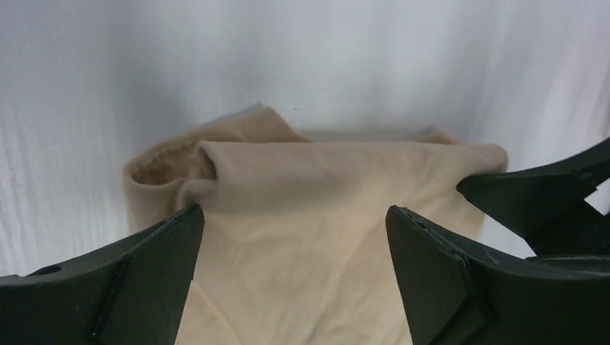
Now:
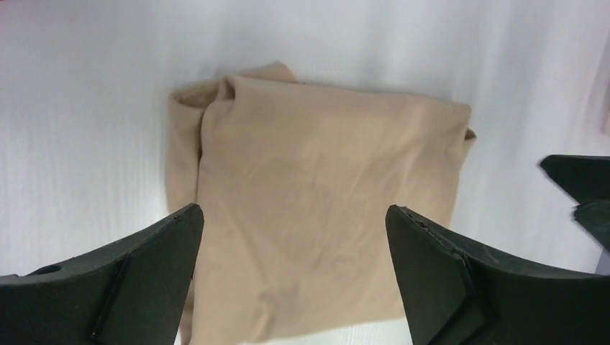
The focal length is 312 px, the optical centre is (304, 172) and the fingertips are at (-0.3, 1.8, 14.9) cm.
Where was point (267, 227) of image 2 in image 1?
[255, 309]
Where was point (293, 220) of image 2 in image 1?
[286, 294]
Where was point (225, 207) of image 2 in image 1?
[205, 293]
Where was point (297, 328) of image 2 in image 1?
out of view
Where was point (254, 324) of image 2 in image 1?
out of view
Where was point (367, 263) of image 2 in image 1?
[367, 328]
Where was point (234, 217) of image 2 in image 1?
[217, 304]
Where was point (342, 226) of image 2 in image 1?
[342, 293]
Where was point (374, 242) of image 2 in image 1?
[376, 305]
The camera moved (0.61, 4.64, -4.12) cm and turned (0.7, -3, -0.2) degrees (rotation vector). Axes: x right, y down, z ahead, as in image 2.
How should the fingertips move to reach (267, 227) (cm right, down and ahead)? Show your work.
Same point in image 1: (255, 309)
Lens distortion: small
With the camera's turn undone = (255, 309) rotated by (-0.7, 3, 0.2) degrees = (271, 312)
Parallax in y = 312 - 227 = 85 px
Pixels from centre = 312 - 172 = 140 px
Depth = (focal length * move down - pixels from centre * move ahead) / parallax = (312 * 4.64 - 140 * (-4.12)) / 85 = (1447.68 - (-576.8)) / 85 = 2024.48 / 85 = 23.8 cm
Right of the camera = (x - centre x) * depth / focal length = (267 - 304) * 23.8 / 312 = -2.8 cm
Down from the camera = (y - centre y) * depth / focal length = (227 - 172) * 23.8 / 312 = 4.2 cm
From the fingertips = (right, down, depth) - fingertips = (-2.8, 4.2, 23.8) - (-0.3, 1.8, 14.9) = (-2.5, 2.4, 8.9) cm
Would closing now pinch that exact spot? no
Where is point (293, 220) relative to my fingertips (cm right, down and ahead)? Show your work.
Same point in image 1: (286, 294)
Lens distortion: small
With the camera's turn undone = (286, 294) rotated by (-0.7, 3, 0.2) degrees = (302, 298)
Parallax in y = 298 - 220 = 78 px
Pixels from centre = 298 - 172 = 126 px
Depth = (focal length * move down - pixels from centre * move ahead) / parallax = (312 * 4.64 - 126 * (-4.12)) / 78 = (1447.68 - (-519.12)) / 78 = 1966.8 / 78 = 25.2 cm
Right of the camera = (x - centre x) * depth / focal length = (293 - 304) * 25.2 / 312 = -0.9 cm
Down from the camera = (y - centre y) * depth / focal length = (220 - 172) * 25.2 / 312 = 3.9 cm
From the fingertips = (right, down, depth) - fingertips = (-0.9, 3.9, 25.2) - (-0.3, 1.8, 14.9) = (-0.6, 2.1, 10.3) cm
Would closing now pinch that exact spot? no
